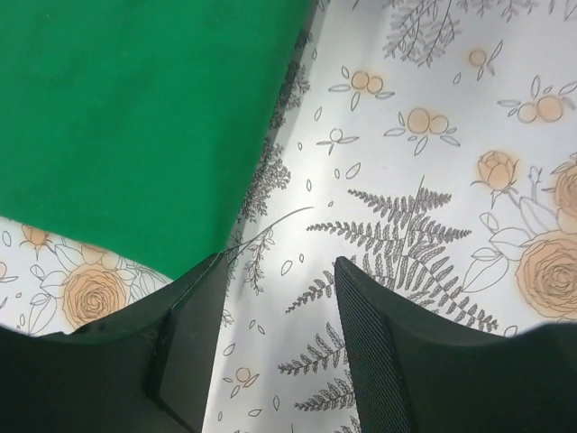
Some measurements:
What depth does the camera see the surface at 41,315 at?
0.199 m

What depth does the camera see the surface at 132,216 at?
0.175 m

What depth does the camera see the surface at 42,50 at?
0.190 m

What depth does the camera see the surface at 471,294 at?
0.166 m

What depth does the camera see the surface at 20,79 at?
0.192 m

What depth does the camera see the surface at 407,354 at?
0.063 m

